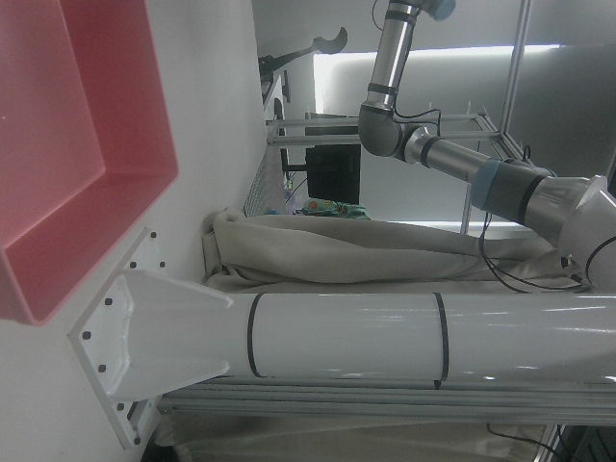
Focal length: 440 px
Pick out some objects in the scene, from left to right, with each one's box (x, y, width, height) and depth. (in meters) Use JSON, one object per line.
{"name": "red plastic bin", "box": [0, 0, 177, 324], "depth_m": 0.564}
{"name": "beige cloth", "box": [203, 211, 369, 82], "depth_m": 0.972}

